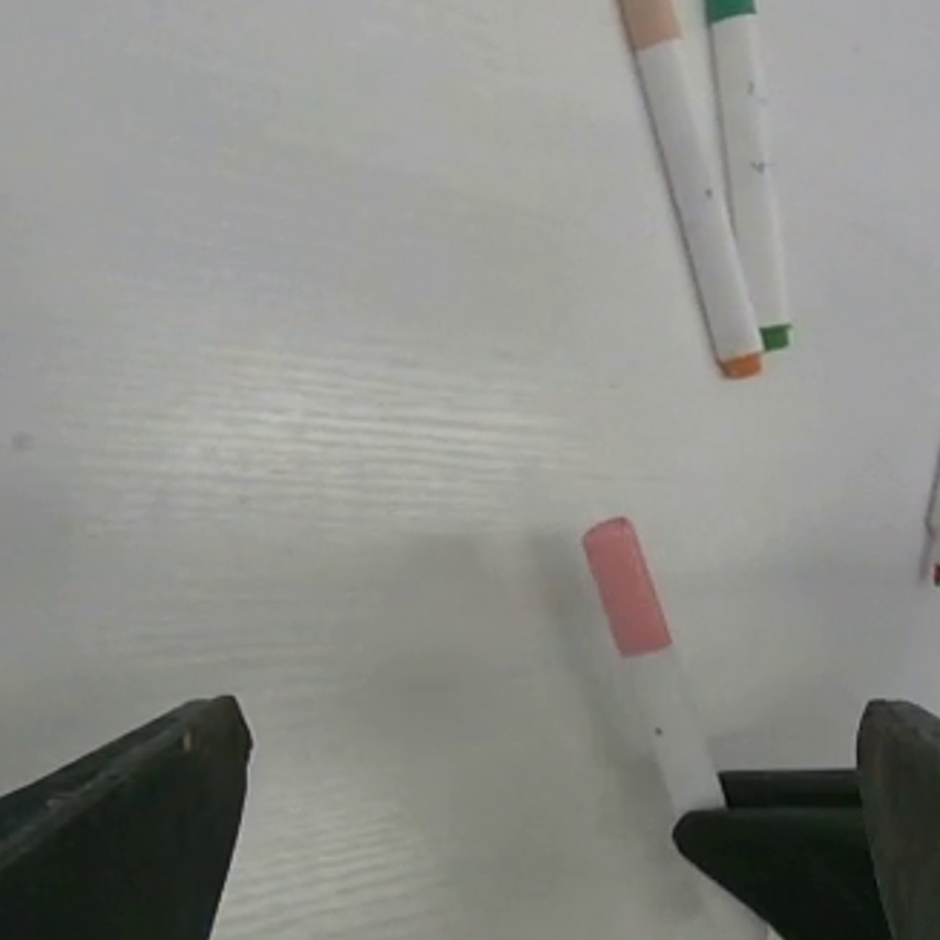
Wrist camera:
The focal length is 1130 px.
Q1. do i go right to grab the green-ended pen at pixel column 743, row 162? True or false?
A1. true

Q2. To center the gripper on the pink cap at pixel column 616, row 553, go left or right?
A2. right

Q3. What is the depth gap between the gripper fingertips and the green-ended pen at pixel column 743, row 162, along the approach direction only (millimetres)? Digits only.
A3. 215

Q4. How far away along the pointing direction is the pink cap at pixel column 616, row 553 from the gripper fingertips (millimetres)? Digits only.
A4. 107

